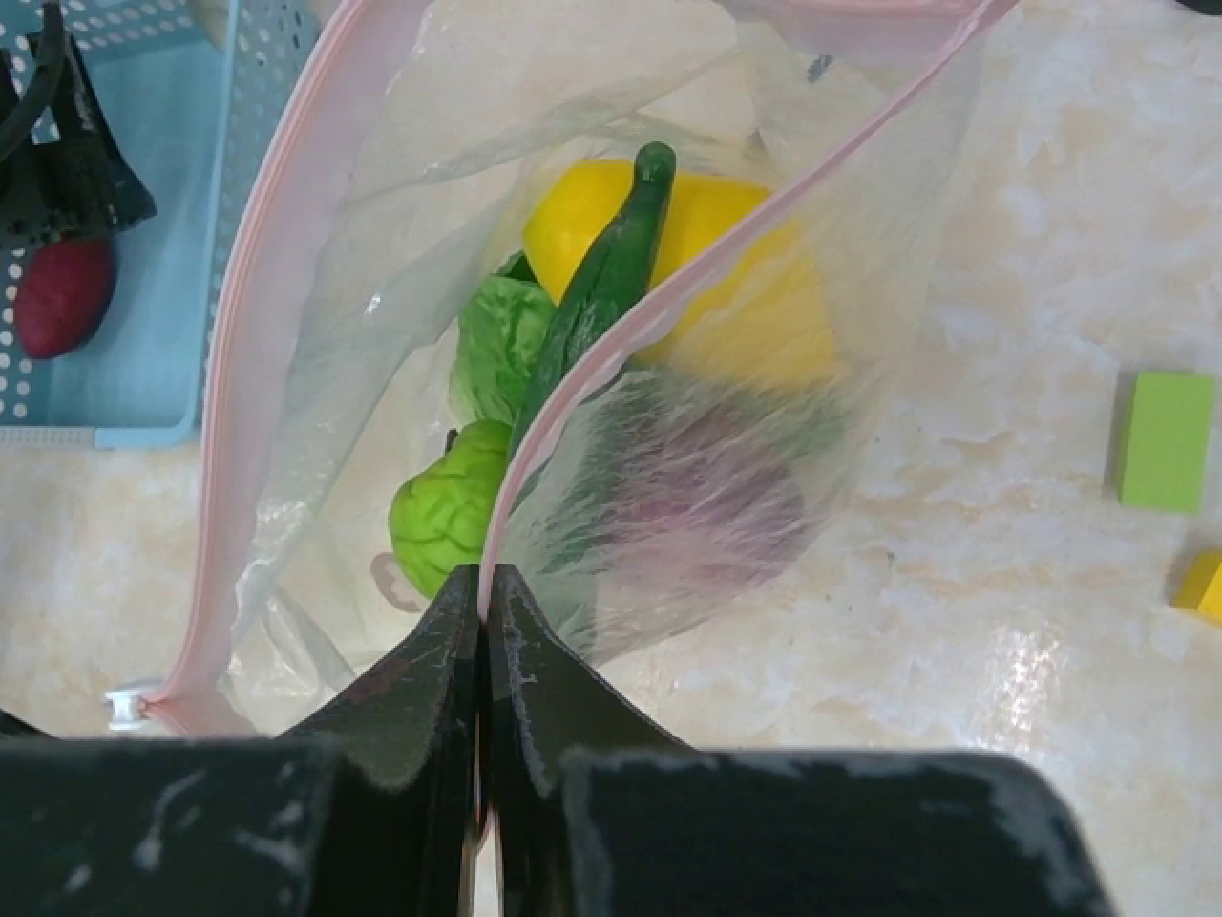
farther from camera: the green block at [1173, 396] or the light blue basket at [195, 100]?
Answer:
light blue basket
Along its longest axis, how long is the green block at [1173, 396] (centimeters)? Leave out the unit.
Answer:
5.4
